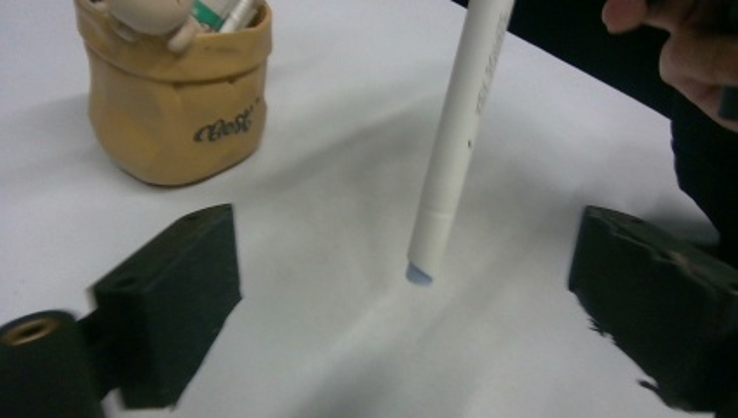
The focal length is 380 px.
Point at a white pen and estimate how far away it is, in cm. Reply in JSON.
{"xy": [465, 91], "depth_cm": 11.7}
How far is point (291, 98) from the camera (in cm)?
27.0
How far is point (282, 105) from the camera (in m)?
0.262
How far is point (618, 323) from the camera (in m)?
0.075
